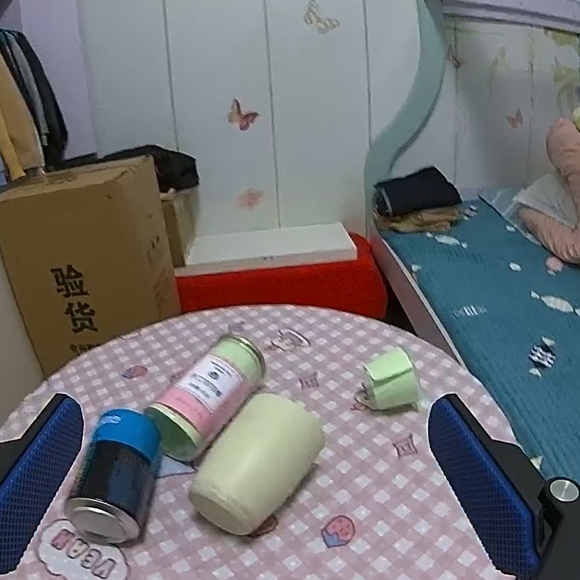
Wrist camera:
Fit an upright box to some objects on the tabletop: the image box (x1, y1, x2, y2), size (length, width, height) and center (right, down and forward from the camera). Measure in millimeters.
1. black and blue can: [66, 410, 162, 545]; [109, 58, 65]; [-138, 169, 328] mm
2. pale green cylinder: [189, 393, 324, 535]; [112, 60, 74]; [-23, 152, 332] mm

